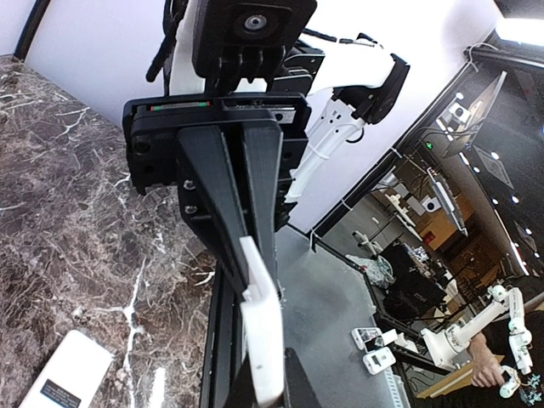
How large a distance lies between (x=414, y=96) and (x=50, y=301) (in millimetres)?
851

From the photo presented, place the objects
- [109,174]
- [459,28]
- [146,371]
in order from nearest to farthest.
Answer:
[146,371] < [109,174] < [459,28]

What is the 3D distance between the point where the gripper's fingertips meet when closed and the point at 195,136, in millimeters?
96

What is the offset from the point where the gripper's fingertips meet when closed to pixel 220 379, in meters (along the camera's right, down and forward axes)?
(-0.059, 0.170, 0.234)

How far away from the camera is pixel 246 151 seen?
0.127m

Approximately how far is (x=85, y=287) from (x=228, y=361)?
211mm

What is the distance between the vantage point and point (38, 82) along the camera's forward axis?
0.495 meters

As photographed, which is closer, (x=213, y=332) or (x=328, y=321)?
(x=213, y=332)

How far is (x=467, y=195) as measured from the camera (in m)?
4.252

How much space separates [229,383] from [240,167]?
1.040 feet

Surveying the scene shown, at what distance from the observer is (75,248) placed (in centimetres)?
32.2

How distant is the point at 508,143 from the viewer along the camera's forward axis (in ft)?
11.049

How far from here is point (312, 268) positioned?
2.416 feet

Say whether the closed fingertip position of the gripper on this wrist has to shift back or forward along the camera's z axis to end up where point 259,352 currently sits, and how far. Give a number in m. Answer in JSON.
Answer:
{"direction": "back", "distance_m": 0.036}

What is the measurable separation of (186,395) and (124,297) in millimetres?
144

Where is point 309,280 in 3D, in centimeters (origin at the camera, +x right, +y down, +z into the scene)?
(10.7, 17.9, 67.6)

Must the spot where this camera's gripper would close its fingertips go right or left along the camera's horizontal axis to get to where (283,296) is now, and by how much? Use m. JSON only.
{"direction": "right", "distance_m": 0.034}

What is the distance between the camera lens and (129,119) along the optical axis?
0.130 meters

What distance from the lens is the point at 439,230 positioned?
4265 mm

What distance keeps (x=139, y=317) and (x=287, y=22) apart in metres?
0.350

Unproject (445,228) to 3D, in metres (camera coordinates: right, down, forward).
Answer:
(3.039, 0.387, 4.249)

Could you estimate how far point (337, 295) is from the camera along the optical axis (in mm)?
710

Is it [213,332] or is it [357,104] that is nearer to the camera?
[213,332]

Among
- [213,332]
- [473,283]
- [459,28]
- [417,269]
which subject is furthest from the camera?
[473,283]

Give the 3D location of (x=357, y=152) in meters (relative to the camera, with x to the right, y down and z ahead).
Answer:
(0.247, -0.140, 0.745)

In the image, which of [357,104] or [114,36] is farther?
[114,36]

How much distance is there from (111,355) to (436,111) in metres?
0.862
